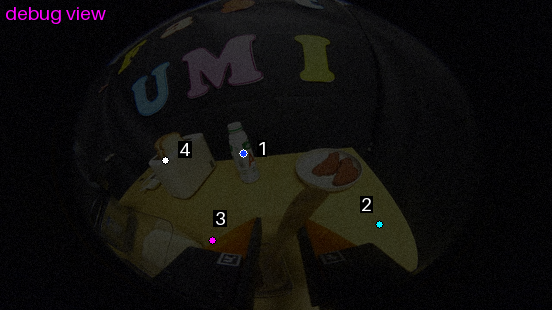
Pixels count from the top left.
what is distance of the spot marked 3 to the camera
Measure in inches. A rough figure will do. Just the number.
9
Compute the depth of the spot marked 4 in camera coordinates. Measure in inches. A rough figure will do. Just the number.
12
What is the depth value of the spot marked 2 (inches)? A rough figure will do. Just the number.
8
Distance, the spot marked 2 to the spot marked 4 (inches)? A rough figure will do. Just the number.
22
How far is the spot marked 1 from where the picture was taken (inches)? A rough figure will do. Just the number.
14
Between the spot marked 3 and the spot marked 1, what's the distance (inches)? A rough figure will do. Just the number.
10
